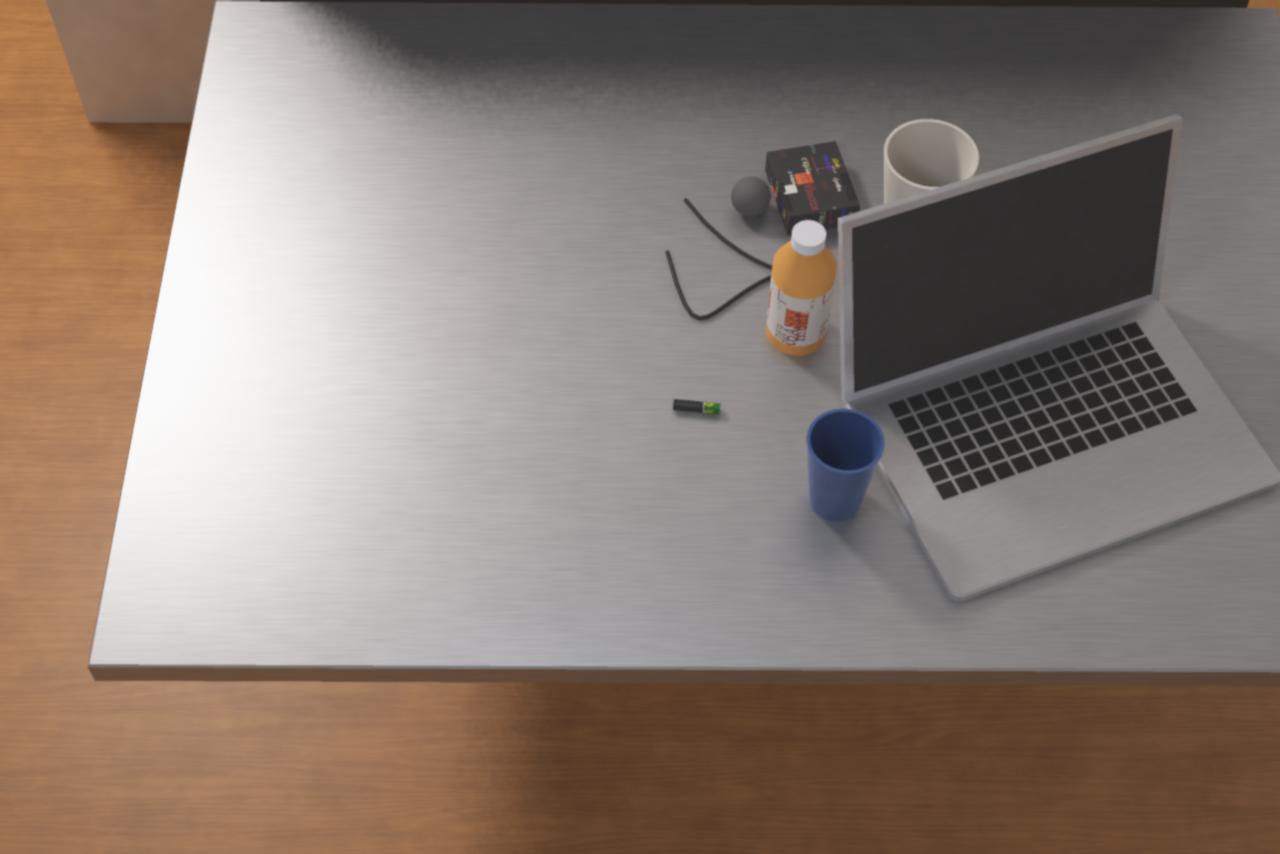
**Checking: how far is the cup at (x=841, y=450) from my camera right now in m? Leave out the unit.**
1.59

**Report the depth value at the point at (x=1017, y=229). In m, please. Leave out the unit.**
1.60

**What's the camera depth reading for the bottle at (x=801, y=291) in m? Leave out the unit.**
1.62

